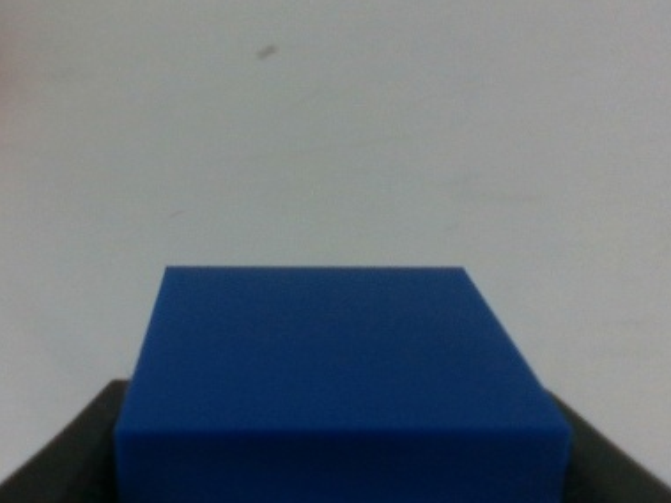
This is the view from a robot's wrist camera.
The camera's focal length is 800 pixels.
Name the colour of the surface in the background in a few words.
Light grey

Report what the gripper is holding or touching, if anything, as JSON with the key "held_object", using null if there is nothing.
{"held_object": "blue block"}

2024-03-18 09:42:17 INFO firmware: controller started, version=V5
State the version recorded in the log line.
The version recorded in the log line is V5.

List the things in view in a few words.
Block, dark gripper fingers, pale surface

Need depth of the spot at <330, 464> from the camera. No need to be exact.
9 cm.

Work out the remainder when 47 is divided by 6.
The remainder when 47 is divided by 6 is 5.

